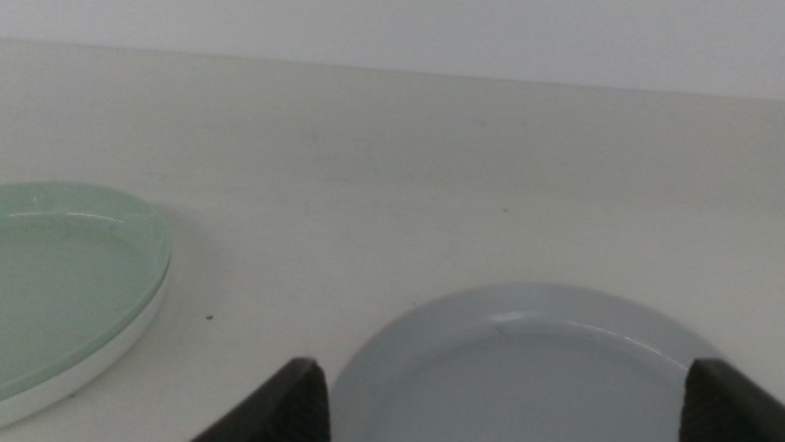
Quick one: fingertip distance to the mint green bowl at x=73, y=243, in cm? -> 35.7
